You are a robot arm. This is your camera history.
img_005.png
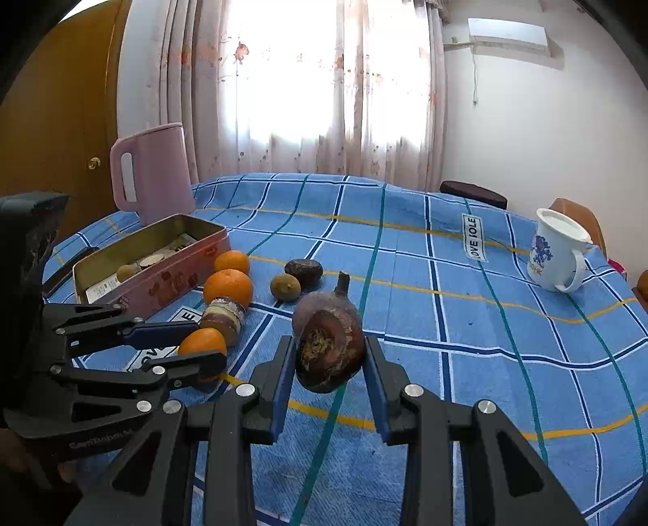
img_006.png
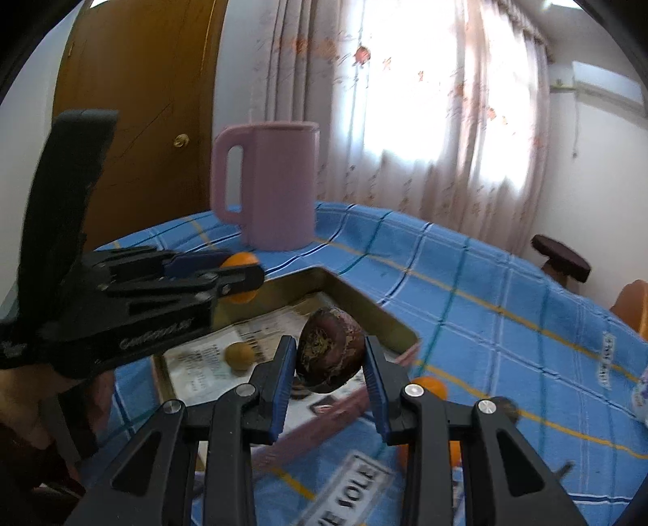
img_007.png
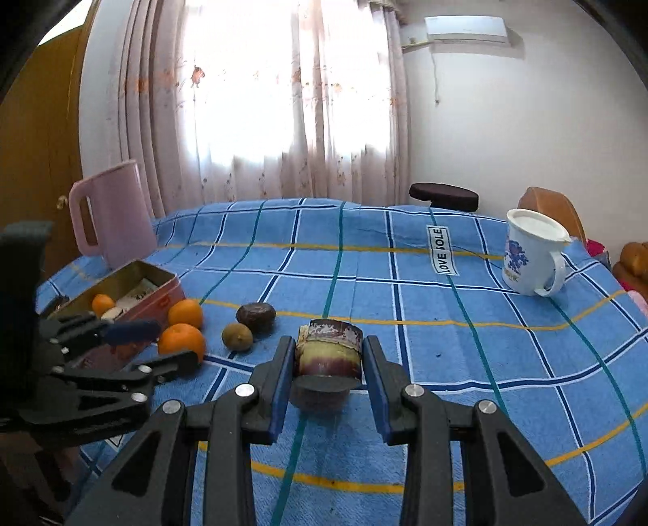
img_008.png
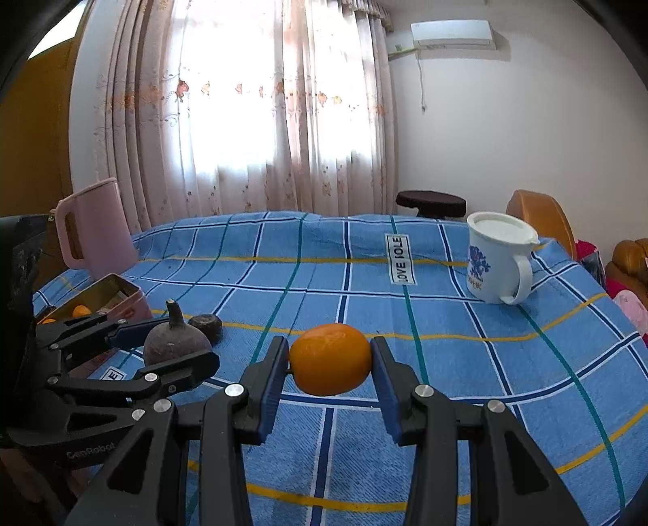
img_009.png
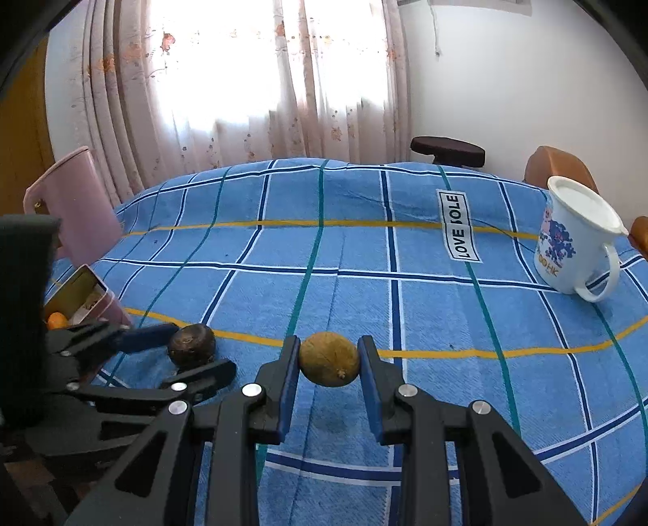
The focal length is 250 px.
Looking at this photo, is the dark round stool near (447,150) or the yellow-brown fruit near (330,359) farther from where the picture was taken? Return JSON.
{"result": "dark round stool"}
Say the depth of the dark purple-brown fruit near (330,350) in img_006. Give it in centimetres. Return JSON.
{"result_cm": 10.5}
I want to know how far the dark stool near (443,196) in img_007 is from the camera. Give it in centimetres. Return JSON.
{"result_cm": 173.9}
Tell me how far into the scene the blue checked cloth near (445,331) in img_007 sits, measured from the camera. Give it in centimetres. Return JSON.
{"result_cm": 21.9}
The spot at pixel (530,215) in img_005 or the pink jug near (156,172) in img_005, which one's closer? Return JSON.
{"result": "pink jug near (156,172) in img_005"}
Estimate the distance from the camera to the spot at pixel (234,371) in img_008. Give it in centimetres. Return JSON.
{"result_cm": 20.3}
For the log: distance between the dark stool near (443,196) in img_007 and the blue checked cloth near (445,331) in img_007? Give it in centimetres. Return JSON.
{"result_cm": 185.8}
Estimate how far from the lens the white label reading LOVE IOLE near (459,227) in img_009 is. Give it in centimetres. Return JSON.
{"result_cm": 24.4}
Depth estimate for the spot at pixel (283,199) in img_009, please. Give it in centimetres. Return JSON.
{"result_cm": 29.7}
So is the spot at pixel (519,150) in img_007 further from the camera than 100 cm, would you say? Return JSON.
{"result": true}
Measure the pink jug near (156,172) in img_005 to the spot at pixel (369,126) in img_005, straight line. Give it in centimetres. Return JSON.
{"result_cm": 146.4}
